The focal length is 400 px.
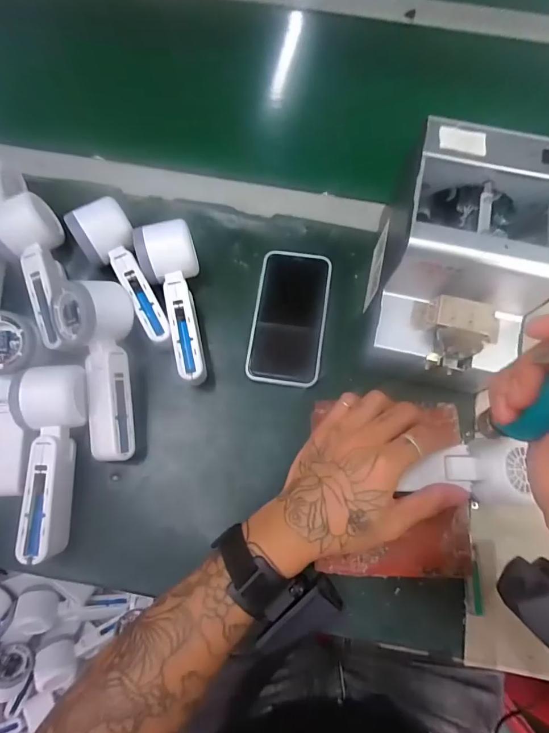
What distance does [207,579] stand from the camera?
298 millimetres

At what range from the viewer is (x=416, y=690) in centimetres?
44.7

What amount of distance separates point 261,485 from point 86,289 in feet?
0.791

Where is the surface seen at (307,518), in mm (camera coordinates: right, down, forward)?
(25, 112, 297)

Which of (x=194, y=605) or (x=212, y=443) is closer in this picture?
(x=194, y=605)

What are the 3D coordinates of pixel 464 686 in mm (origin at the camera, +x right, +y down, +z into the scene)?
(217, 364, 458)

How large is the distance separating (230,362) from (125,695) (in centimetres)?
27.2

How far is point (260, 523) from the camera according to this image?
1.031 feet

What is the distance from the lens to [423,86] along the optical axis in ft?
1.874

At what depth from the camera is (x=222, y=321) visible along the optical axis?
0.424 m

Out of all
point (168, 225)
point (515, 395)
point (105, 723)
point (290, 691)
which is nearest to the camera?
point (515, 395)

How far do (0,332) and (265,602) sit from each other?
12.67 inches

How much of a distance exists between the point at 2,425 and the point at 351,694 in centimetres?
45.5

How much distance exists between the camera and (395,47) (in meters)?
0.568

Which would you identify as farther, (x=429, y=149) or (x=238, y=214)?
(x=238, y=214)

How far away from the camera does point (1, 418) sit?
37.4 centimetres

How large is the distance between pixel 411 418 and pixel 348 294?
0.171 metres

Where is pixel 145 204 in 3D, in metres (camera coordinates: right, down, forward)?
(-0.144, -0.180, 0.447)

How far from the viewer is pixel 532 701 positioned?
80.0cm

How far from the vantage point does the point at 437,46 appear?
0.542 metres

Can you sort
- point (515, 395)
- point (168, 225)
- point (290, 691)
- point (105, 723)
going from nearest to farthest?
point (515, 395) < point (105, 723) < point (168, 225) < point (290, 691)

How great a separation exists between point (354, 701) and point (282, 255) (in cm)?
48.7

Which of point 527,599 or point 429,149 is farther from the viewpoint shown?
point 429,149
